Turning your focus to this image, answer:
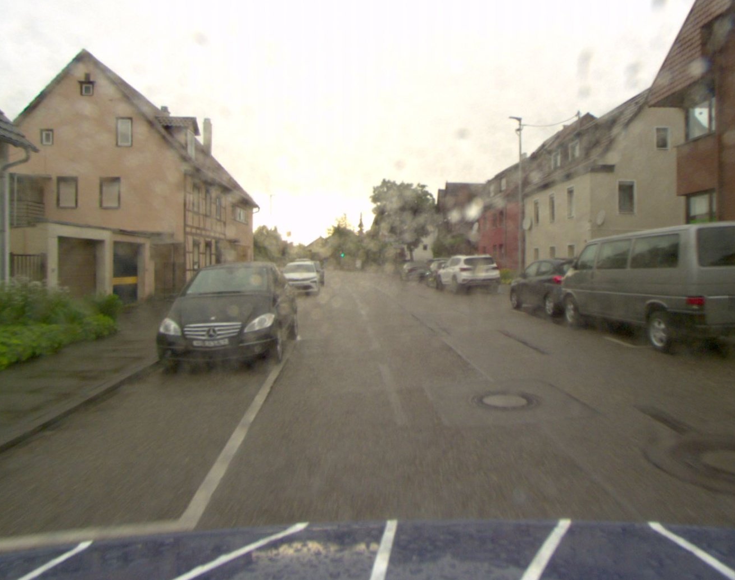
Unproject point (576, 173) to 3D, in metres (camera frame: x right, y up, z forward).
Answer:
(9.76, 5.41, 22.96)

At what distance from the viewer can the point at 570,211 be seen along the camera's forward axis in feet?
80.2

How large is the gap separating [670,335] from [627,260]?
2512 mm

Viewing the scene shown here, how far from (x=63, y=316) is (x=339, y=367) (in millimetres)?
5956

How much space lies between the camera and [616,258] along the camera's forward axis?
31.1 feet

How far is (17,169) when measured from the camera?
1130 centimetres

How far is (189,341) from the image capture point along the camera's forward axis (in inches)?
291

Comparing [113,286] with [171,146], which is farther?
[171,146]

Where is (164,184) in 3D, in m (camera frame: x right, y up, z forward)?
(-8.99, 4.75, 23.18)

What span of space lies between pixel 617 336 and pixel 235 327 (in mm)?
7409

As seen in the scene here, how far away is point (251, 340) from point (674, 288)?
6.15m

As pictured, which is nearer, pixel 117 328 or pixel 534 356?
pixel 534 356

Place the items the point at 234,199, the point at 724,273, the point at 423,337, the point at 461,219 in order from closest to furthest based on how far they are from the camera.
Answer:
the point at 724,273
the point at 423,337
the point at 234,199
the point at 461,219

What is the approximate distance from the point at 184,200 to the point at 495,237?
76.3 feet

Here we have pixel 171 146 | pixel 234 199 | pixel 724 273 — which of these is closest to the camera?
pixel 724 273

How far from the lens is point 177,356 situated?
7.31 meters

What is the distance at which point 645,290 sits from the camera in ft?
25.8

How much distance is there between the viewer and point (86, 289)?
15523 millimetres

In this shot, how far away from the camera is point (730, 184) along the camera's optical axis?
13.7 metres

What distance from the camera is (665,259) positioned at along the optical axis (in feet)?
30.9

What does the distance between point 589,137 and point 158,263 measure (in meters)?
20.9

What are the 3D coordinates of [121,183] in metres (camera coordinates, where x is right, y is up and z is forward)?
(-10.85, 4.79, 23.14)

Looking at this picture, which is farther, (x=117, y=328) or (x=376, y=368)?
(x=117, y=328)
